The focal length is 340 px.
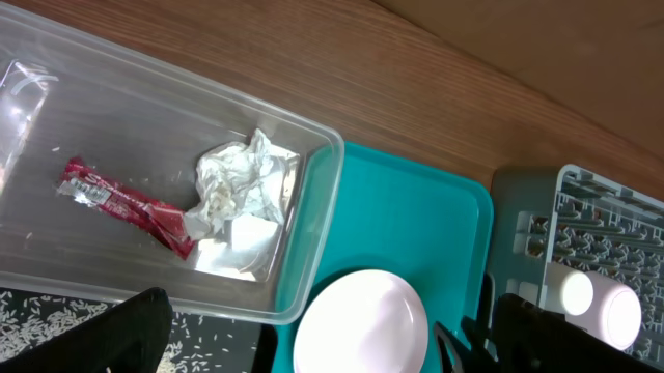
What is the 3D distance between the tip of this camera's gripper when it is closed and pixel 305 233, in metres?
0.28

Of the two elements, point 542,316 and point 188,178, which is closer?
point 542,316

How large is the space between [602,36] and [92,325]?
558 millimetres

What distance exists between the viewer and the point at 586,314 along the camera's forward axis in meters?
0.49

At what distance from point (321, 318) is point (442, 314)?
0.627 ft

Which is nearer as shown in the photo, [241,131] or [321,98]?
[241,131]

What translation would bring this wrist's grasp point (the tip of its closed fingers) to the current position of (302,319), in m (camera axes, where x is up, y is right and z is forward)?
(-0.119, -0.035, 0.293)

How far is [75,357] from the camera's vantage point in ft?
0.20

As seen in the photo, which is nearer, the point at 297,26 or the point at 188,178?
the point at 188,178

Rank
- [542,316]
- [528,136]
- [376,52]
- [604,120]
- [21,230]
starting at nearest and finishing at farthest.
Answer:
[542,316]
[21,230]
[376,52]
[528,136]
[604,120]

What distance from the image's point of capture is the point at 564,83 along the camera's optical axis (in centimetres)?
53.0

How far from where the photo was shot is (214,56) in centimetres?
38.2

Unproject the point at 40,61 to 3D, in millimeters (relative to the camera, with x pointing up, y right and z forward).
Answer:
(118, -274, 313)

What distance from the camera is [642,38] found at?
0.40 meters

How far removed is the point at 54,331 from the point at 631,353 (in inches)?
34.92

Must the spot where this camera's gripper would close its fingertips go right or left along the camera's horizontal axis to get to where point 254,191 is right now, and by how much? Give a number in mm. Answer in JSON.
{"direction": "left", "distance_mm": 81}

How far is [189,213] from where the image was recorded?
34.0cm

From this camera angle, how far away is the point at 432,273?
48.3 cm

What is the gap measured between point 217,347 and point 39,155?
0.26 m

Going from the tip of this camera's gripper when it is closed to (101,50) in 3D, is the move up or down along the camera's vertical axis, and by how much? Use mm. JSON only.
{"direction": "up", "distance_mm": 151}

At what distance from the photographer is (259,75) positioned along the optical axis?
1.315ft

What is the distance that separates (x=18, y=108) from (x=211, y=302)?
0.857ft

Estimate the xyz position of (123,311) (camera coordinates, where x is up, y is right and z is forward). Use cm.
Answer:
(-2.8, -4.8, 7.6)

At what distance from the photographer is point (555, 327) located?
72 millimetres

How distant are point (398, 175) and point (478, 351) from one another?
23.4 cm

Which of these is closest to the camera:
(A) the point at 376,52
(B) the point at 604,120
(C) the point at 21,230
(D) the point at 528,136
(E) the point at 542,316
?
(E) the point at 542,316

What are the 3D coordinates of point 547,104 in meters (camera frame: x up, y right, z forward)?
(0.145, 0.374, 0.585)
